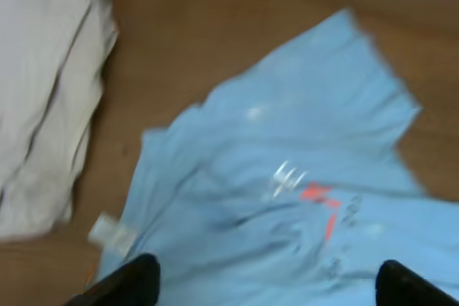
Would the blue cloth near (311, 115) be cut away before the middle if you cropped the photo bit by bit from its left side? -> no
Measured horizontally, which side edge of the photo is a longer distance from the white tag near (110, 235): left or right? -> right
